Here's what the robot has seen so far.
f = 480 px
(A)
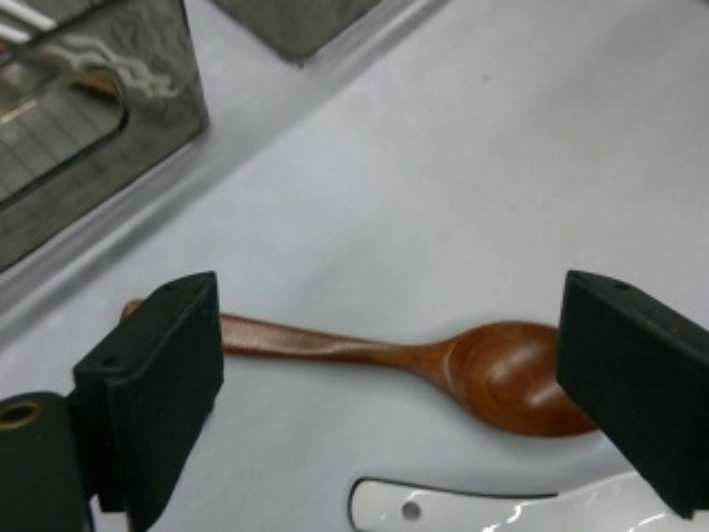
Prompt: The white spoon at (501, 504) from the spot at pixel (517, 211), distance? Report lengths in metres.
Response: 0.117

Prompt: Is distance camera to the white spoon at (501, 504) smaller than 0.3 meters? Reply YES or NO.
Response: YES

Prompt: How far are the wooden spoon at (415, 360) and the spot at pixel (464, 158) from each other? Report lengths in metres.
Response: 0.098

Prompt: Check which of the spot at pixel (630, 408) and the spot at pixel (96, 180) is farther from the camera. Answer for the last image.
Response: spot at pixel (96, 180)

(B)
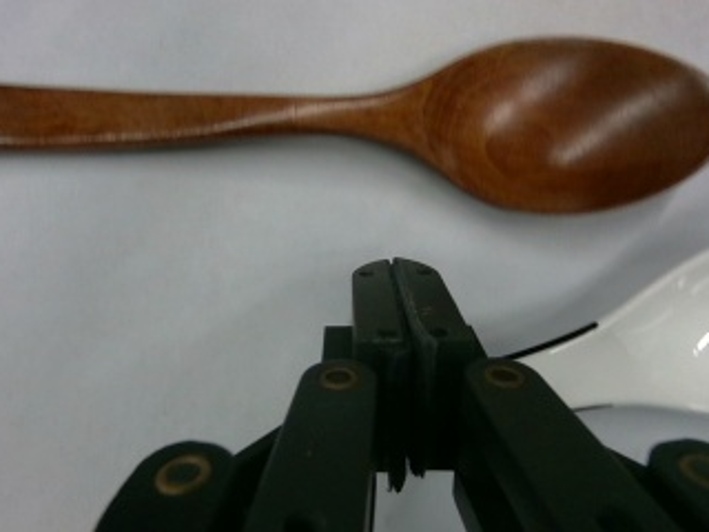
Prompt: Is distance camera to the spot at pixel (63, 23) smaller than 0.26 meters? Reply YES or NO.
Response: YES

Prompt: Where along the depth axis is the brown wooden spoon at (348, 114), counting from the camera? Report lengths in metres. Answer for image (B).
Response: 0.107

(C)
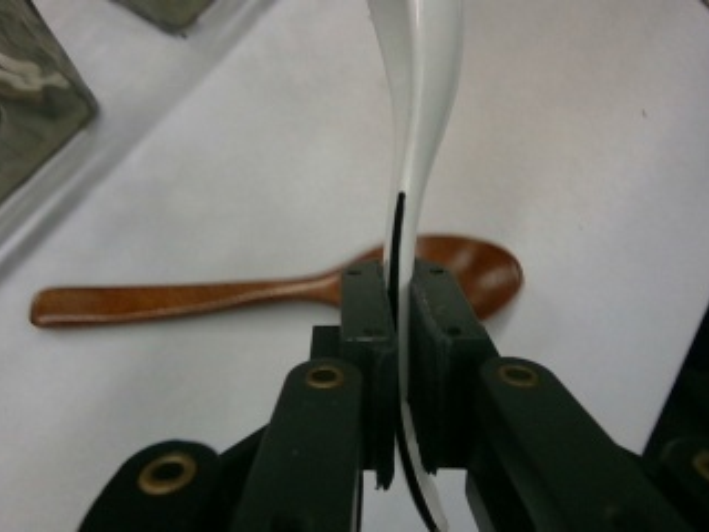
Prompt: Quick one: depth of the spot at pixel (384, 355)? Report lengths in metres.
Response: 0.072

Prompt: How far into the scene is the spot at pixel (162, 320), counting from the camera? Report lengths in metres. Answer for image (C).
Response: 0.184

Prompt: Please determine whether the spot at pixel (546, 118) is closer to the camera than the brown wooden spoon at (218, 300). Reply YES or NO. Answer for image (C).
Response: NO

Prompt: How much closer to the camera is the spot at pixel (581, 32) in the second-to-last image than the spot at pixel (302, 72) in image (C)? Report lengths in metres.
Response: 0.101

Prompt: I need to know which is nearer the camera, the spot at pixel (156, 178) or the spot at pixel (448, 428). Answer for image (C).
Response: spot at pixel (448, 428)

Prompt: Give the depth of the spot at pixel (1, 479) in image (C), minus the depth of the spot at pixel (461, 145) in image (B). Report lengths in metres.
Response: 0.057

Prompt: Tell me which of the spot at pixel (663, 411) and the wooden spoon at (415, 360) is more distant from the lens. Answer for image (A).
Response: wooden spoon at (415, 360)

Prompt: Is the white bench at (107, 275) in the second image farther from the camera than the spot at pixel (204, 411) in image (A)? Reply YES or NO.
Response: YES

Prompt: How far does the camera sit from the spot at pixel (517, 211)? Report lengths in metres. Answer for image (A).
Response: 0.210

